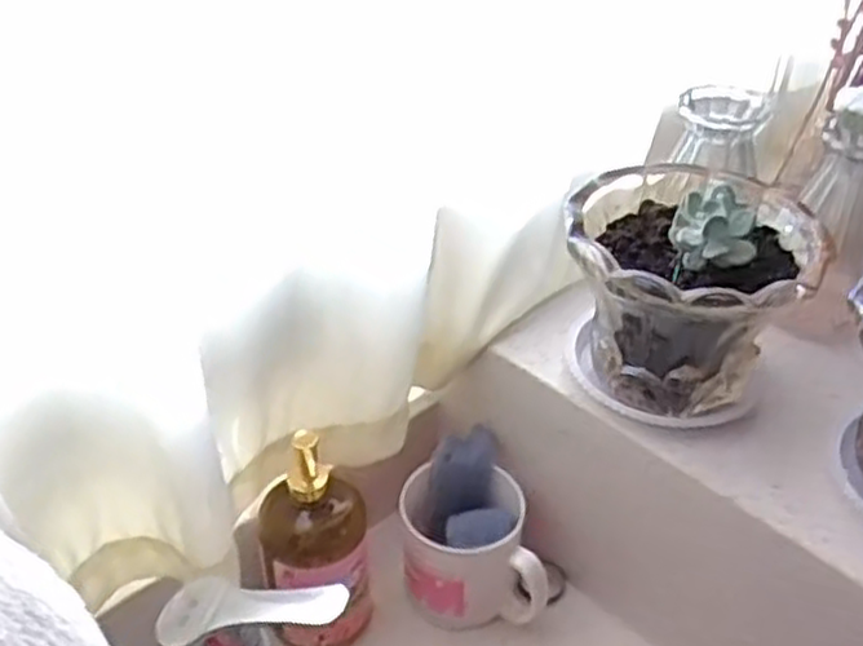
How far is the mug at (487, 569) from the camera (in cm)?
69.5
